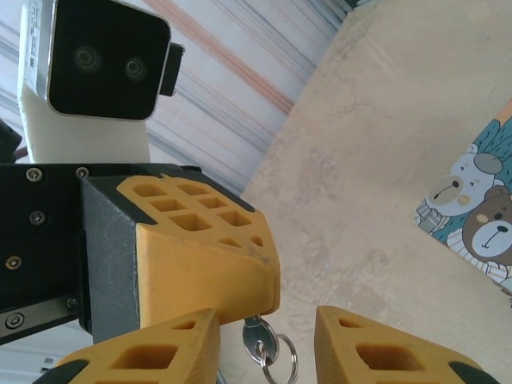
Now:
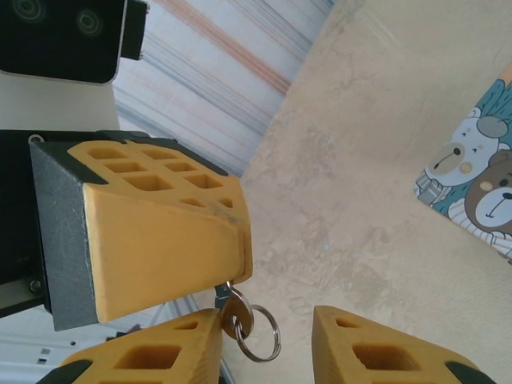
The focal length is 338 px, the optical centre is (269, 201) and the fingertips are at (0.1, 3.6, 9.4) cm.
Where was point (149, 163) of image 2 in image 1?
[186, 199]
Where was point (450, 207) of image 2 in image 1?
[449, 236]
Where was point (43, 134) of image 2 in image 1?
[88, 167]
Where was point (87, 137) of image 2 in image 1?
[127, 170]
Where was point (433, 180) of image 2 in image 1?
[433, 209]
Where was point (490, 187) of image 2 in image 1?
[486, 219]
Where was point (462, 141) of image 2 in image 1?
[460, 175]
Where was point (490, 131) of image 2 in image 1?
[486, 167]
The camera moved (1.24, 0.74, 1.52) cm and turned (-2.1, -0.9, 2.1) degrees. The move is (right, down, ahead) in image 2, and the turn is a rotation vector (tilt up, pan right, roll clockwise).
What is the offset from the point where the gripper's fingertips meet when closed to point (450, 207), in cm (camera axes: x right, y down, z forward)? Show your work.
Same point in image 1: (449, 236)
Lens distortion: small
Without the rotation = (449, 236) rotated by (2.1, 0.9, -2.1) degrees = (456, 217)
Shift in y = 217 - 207 = 10 px
Pixels from centre = 217 - 201 = 16 px
Depth = (focal length * move down - pixels from centre * move ahead) / shift = (338 * 0.74 - 16 * 1.52) / 10 = (250.12 - 24.32) / 10 = 225.8 / 10 = 22.6 cm
Right of the camera ≈ 12.3 cm
Down from the camera ≈ 0.4 cm
From the fingertips = (right, down, depth) - fingertips = (12.3, 0.4, 22.6) - (0.1, 3.6, 9.4) = (12.2, -3.2, 13.2) cm
Would the fingertips close on that exact spot? no
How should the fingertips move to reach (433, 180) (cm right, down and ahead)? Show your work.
Same point in image 1: (433, 209)
Lens distortion: small, but there's too little parallax to triangulate reliably
Depth ≈ 23.8 cm
Right of the camera ≈ 11.7 cm
Down from the camera ≈ -1.5 cm
From the fingertips = (right, down, depth) - fingertips = (11.7, -1.5, 23.8) - (0.1, 3.6, 9.4) = (11.6, -5.1, 14.4) cm
Would the fingertips close on that exact spot? no
